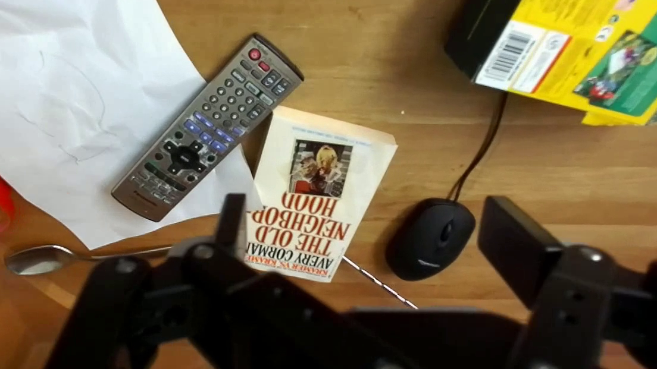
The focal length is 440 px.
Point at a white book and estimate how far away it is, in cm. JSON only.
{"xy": [319, 196], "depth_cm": 38.6}
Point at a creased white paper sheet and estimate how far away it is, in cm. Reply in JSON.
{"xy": [44, 53], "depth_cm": 32.7}
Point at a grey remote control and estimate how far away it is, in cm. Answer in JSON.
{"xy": [207, 128], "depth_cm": 34.5}
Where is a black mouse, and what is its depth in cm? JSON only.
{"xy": [431, 239], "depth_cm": 40.7}
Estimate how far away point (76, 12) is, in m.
0.31
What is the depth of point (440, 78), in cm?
33.5
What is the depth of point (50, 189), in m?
0.41
